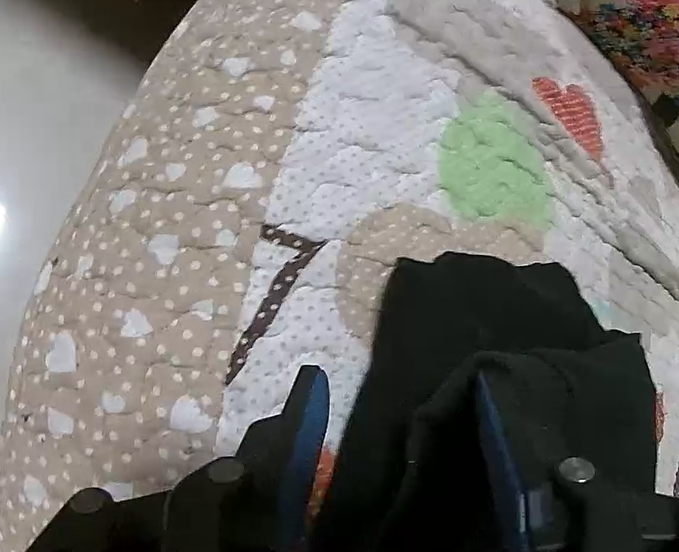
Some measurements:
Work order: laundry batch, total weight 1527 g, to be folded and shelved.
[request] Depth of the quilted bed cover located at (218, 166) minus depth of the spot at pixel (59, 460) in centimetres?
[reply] 3.8 cm
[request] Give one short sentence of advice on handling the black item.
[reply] Pinch a raised fold of the fabric and lift it slowly so the cover beneath isn't caught.
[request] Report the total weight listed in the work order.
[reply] 1527 g
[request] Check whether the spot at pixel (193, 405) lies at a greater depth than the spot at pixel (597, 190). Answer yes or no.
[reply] no
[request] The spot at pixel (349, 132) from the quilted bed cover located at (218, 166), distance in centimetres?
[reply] 5.8 cm
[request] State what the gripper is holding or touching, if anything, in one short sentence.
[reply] The gripper appears to be touching or holding a piece of black fabric.
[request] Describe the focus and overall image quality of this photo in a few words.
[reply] Slightly soft and grainy
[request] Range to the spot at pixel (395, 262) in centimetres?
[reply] 19.5 cm
